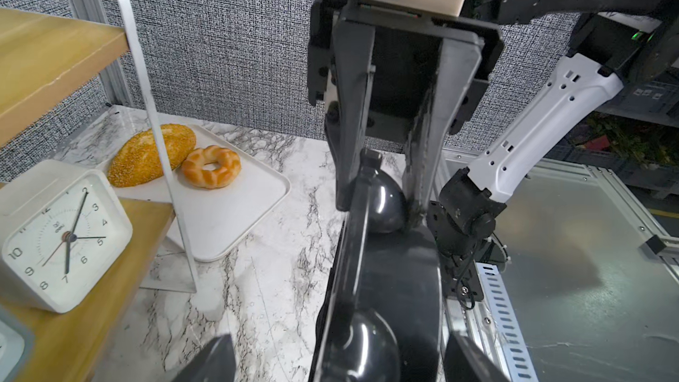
What about the small white square clock at (41, 239), within 30 cm of the jaw tips?
Yes.
